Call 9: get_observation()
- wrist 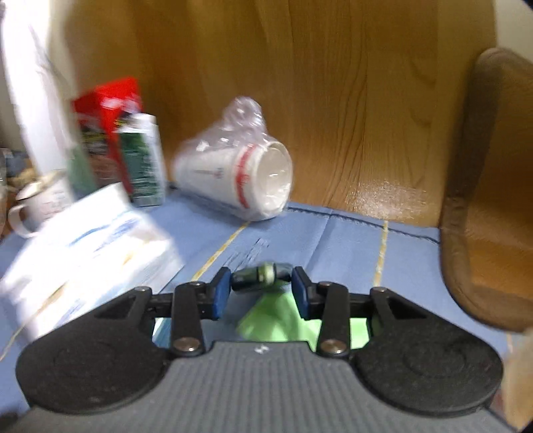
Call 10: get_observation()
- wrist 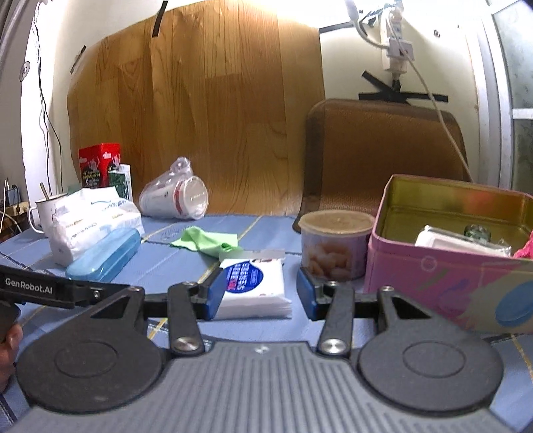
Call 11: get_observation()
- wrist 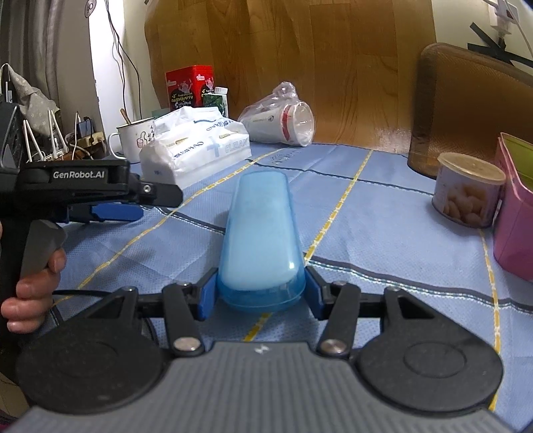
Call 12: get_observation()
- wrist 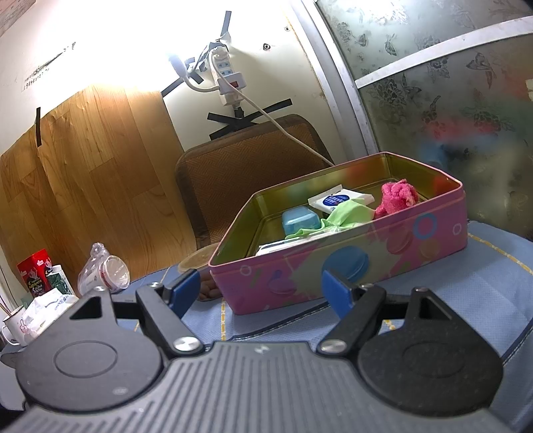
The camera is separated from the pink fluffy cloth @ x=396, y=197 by 11.4 inches.
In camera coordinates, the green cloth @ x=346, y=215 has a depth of 13.0 inches.
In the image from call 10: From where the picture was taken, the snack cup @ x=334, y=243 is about 8.7 inches away.
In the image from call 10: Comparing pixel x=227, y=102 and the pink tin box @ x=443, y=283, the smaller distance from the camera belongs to the pink tin box @ x=443, y=283.
